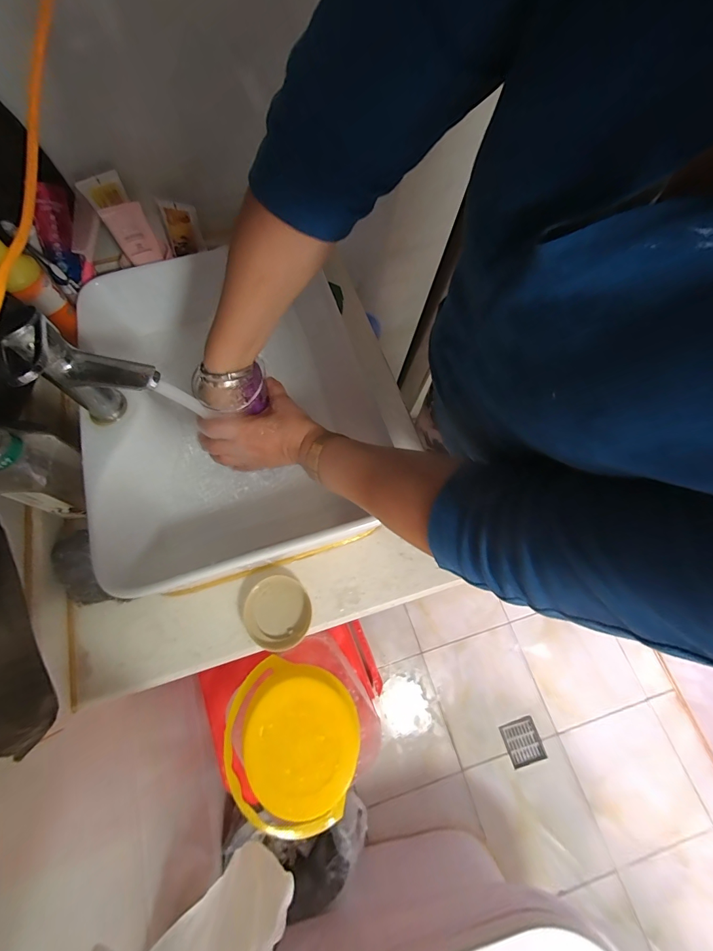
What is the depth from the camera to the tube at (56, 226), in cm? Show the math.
Opposite edges: (49, 183), (66, 278)
Physical size across the line of sight ≈ 14.2 cm
Apparent size = √((66 - 49)² + (278 - 183)²) = 97 px
Focal length ≈ 370 px
Depth = focal length × physical size / apparent size = 370 × 14.2 / 97 = 54.2 cm
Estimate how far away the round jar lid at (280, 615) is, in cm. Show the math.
Opposite edges: (276, 568), (276, 653)
Physical size across the line of sight ≈ 10.9 cm
Apparent size = 653 - 568 = 85 px
Depth = focal length × physical size / apparent size = 370 × 10.9 / 85 = 47.4 cm
